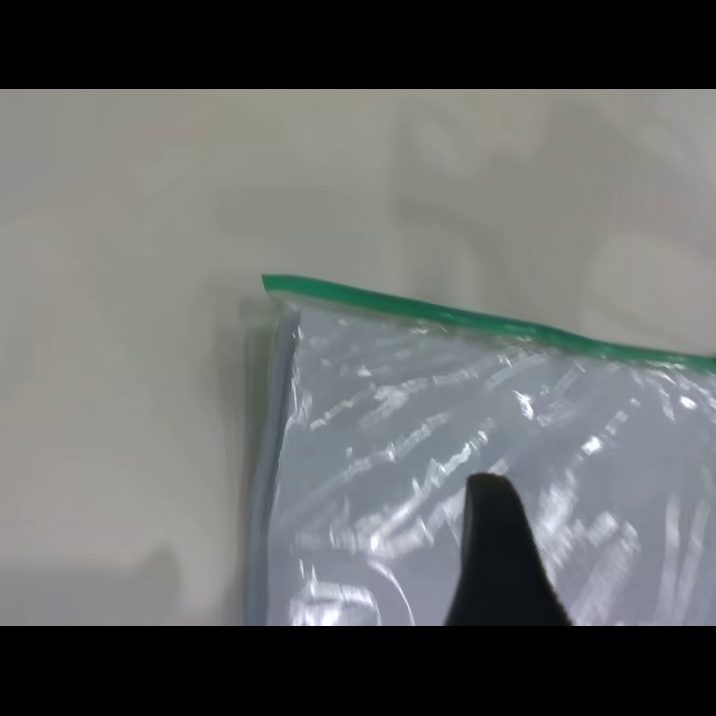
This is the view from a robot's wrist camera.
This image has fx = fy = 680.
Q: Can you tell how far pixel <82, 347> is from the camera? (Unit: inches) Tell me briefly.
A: Along the camera's viewing axis, pixel <82, 347> is 11 inches out.
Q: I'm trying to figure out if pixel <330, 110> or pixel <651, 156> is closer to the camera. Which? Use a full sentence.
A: Between pixel <651, 156> and pixel <330, 110>, the nearer to the camera turns out to be pixel <330, 110>.
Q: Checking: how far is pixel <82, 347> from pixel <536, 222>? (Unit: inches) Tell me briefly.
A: Pixel <82, 347> and pixel <536, 222> are 10 inches apart.
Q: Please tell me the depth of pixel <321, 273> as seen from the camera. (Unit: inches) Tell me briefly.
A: The camera is separated from pixel <321, 273> by 13 inches.
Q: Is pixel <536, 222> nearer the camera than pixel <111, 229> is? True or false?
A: false
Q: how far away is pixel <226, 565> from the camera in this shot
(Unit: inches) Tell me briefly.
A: The picture puts pixel <226, 565> at a depth of 11 inches.
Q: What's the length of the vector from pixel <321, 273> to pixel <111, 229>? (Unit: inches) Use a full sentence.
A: The real-world distance between pixel <321, 273> and pixel <111, 229> is approximately 4 inches.
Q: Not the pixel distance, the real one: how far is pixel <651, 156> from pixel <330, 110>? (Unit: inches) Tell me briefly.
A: The 3D distance between pixel <651, 156> and pixel <330, 110> comes to 9 inches.
